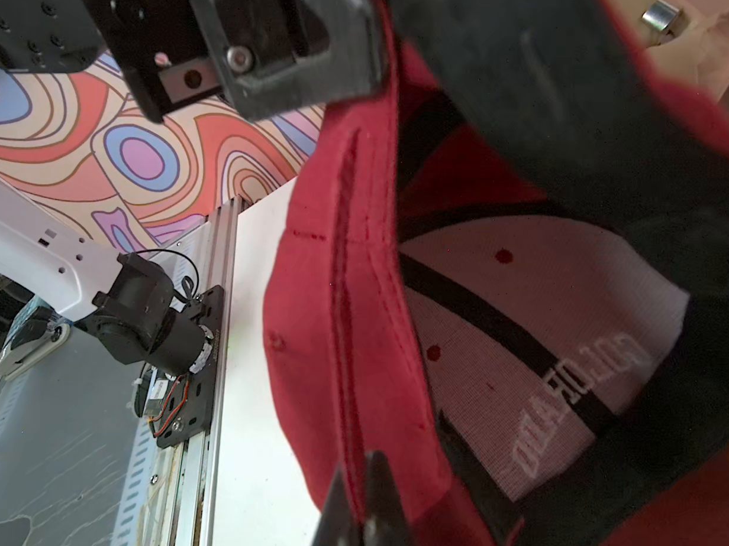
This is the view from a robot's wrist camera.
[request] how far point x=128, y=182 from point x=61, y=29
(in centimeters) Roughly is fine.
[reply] 55
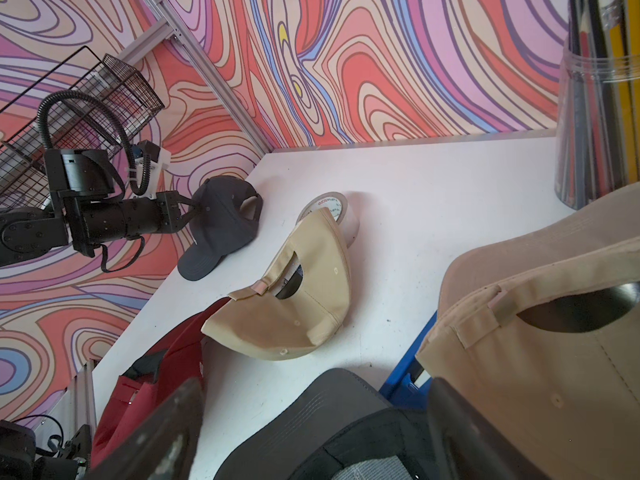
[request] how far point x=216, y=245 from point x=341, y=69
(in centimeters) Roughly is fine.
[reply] 41
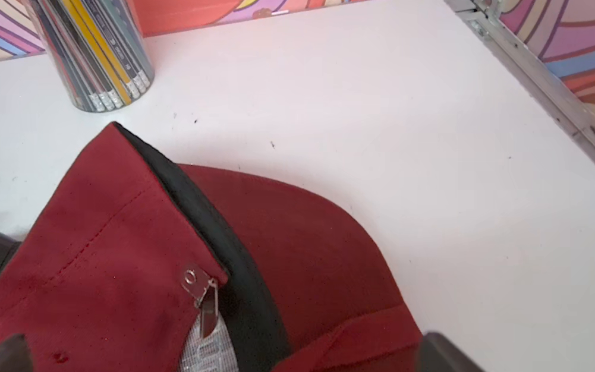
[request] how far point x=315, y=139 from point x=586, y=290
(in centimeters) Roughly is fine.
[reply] 18
